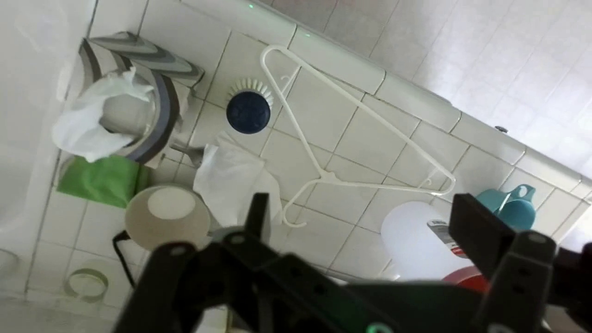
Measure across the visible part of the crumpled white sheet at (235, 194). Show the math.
Actual size ~ 12.2 cm
Endpoints: (218, 223), (259, 158)
Apparent size = sqrt((259 - 218)**2 + (223 - 158)**2) = 77 px
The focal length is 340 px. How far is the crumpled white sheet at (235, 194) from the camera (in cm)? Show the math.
Depth = focal length * actual size / apparent size = 340 * 12.2 / 77 = 53.9 cm
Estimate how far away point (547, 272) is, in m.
0.091
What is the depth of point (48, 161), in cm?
51.7
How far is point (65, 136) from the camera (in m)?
0.315
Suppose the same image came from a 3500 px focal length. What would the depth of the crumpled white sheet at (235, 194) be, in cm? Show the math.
Depth = focal length * actual size / apparent size = 3500 * 12.2 / 77 = 554.5 cm
